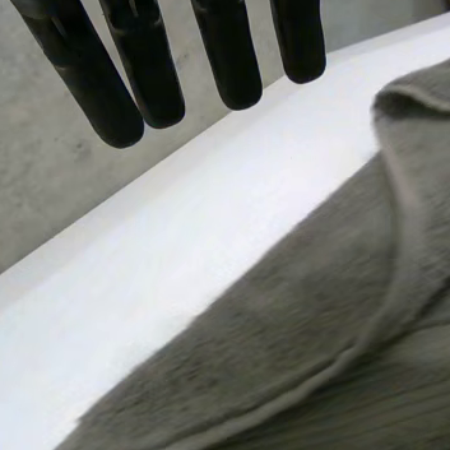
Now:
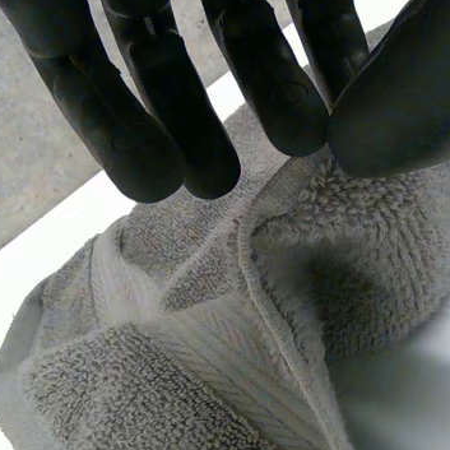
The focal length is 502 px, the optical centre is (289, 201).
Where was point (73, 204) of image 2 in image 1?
out of view
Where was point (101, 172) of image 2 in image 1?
out of view
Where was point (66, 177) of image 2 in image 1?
out of view
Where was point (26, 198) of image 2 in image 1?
out of view
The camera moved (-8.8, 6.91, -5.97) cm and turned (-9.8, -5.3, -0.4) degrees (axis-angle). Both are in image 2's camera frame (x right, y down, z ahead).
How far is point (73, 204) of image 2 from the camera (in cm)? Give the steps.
Same point in image 1: out of view, so can't triangulate
Depth ~ 59.0 cm
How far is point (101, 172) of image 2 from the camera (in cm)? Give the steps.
Same point in image 1: out of view, so can't triangulate
Depth ~ 63.0 cm
